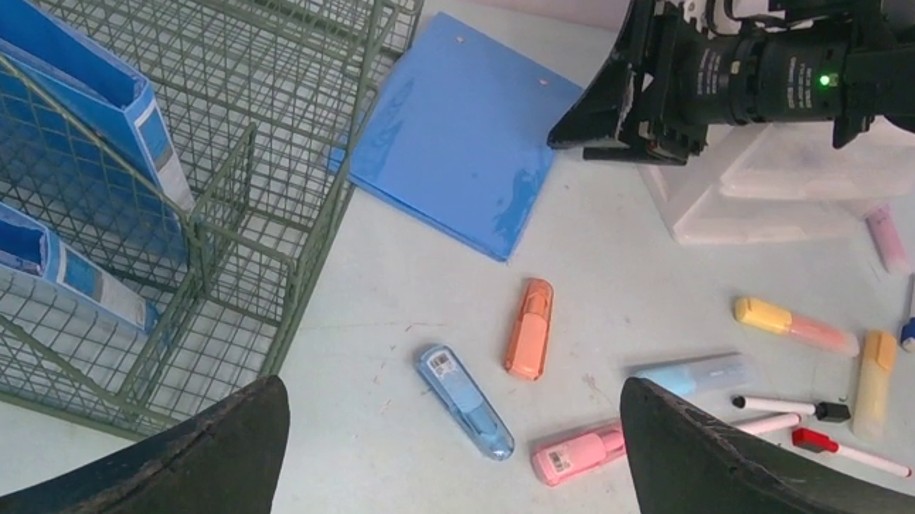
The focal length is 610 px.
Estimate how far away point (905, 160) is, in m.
0.532
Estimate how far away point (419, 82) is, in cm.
53.2
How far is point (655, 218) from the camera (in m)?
0.551
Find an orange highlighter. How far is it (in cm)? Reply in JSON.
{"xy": [530, 332], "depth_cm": 43.3}
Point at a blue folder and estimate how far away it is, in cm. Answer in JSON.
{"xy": [451, 155], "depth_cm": 50.3}
